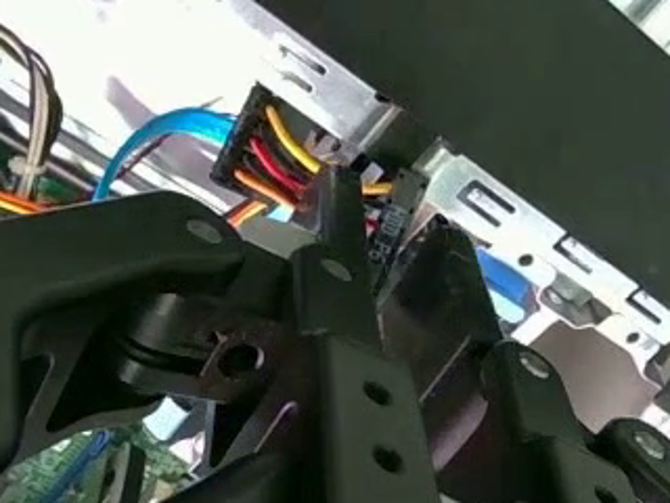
i need the depth for pixel column 490, row 229 About 167 millimetres
How much is the distance from pixel column 189, row 210 to pixel column 553, row 86? About 71 millimetres
what depth is pixel column 189, row 210 at About 116 millimetres
How far back from the lens is pixel column 553, row 86? About 147 millimetres
Which is the more distant of pixel column 300, row 455 and pixel column 666, row 19? Pixel column 666, row 19
is pixel column 333, row 271 nearer to camera compared to pixel column 254, row 47
Answer yes or no. Yes
